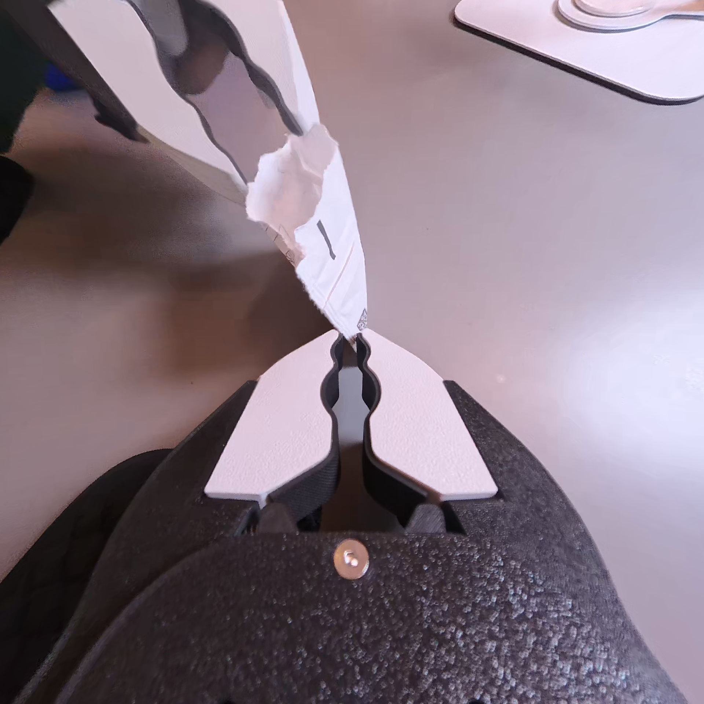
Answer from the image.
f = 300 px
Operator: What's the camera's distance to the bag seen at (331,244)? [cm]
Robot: 10.8 cm
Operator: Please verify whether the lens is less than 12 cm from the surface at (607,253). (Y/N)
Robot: N
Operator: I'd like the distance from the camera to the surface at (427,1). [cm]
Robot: 30.1 cm
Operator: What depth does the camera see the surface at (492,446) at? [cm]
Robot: 7.4 cm
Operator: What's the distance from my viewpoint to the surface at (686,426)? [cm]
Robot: 13.3 cm
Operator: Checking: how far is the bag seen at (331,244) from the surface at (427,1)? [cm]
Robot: 38.1 cm
